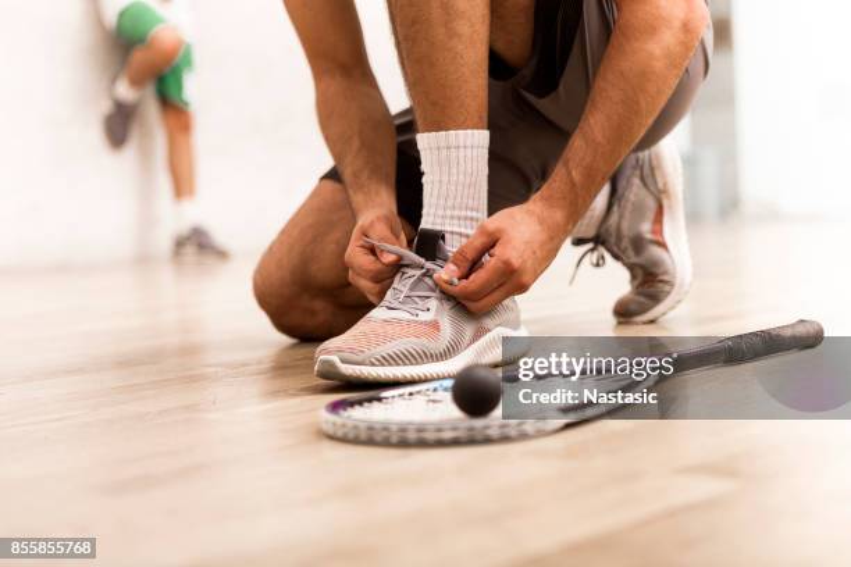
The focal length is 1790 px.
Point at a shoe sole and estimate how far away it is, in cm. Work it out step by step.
Position in the image: (423, 371)
Edges: (320, 377), (526, 335)
Size in pixels = sqrt((526 - 320)^2 + (377 - 335)^2) = 210 px
Actual size ≈ 19.2 cm
Depth = focal length * actual size / size in pixels = 1790 * 19.2 / 210 = 163.7 cm
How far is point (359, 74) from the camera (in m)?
1.988
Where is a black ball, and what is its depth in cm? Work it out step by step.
Position in the image: (477, 391)
Edges: (466, 413), (488, 368)
Size in pixels = sqrt((488 - 466)^2 + (413 - 368)^2) = 50 px
Actual size ≈ 3.9 cm
Depth = focal length * actual size / size in pixels = 1790 * 3.9 / 50 = 139.6 cm
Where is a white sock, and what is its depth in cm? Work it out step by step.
Position in the image: (455, 182)
Edges: (454, 250), (455, 131)
Size in pixels = sqrt((455 - 454)^2 + (250 - 131)^2) = 119 px
Actual size ≈ 11.5 cm
Depth = focal length * actual size / size in pixels = 1790 * 11.5 / 119 = 173.0 cm
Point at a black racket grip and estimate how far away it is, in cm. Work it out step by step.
Position in the image: (772, 341)
Edges: (725, 352), (823, 330)
Size in pixels = sqrt((823 - 725)^2 + (352 - 330)^2) = 100 px
Actual size ≈ 9.6 cm
Depth = focal length * actual size / size in pixels = 1790 * 9.6 / 100 = 171.8 cm
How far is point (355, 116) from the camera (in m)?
1.955
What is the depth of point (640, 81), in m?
1.712
